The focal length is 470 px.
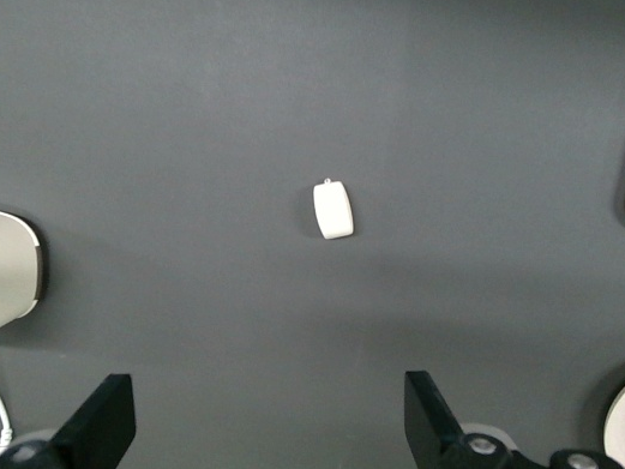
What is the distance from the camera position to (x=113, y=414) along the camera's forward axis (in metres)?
0.14

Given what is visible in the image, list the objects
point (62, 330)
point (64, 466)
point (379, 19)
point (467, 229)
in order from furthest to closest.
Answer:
1. point (62, 330)
2. point (467, 229)
3. point (379, 19)
4. point (64, 466)

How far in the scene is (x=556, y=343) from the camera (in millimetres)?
561

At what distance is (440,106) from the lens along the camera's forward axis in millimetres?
511

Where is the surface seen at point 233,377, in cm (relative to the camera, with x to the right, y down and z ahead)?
(-10.0, 18.1, 58.8)

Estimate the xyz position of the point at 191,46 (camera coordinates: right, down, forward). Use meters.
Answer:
(-0.135, -0.209, 0.508)

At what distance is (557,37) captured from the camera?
0.49 m

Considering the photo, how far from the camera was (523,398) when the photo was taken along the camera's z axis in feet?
1.90

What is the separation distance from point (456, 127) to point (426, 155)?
44 millimetres

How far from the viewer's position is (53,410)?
0.61 meters

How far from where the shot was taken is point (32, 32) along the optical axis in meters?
0.51

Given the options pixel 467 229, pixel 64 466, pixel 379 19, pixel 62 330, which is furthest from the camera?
pixel 62 330

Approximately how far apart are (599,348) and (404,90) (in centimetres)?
38.3

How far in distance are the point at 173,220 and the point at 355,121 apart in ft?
0.79

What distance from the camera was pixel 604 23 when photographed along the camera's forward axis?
1.596 feet

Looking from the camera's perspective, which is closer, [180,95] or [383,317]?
[180,95]

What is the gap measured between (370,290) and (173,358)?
0.26 metres

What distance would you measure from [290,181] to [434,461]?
0.44m

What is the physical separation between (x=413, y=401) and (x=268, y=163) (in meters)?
0.42

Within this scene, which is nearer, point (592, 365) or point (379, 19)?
point (379, 19)

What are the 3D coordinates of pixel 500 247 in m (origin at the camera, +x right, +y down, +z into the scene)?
(0.217, 0.015, 0.540)

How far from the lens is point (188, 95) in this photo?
1.703 feet
